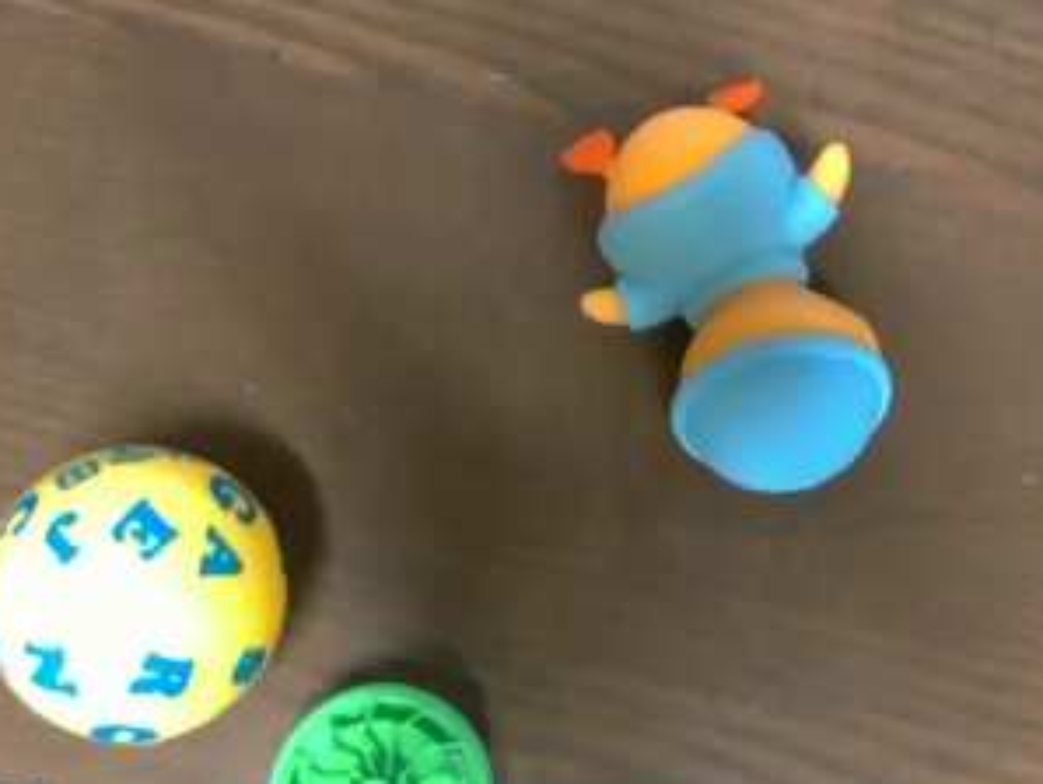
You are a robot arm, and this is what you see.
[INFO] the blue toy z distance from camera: 28.4 cm
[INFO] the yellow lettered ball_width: 6.2 cm
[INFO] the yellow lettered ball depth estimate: 23.3 cm
